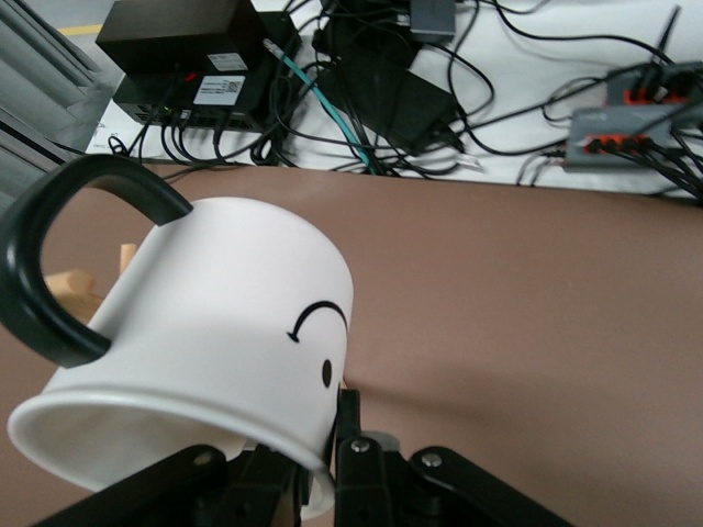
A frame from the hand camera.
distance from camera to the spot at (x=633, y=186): 0.46 metres.
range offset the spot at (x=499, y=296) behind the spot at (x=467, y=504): 0.35 metres.
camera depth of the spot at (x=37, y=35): 1.74 metres.
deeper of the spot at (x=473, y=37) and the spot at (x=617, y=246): The spot at (x=473, y=37).
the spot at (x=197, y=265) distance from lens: 0.13 metres.
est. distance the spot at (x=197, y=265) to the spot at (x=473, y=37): 0.60 metres.
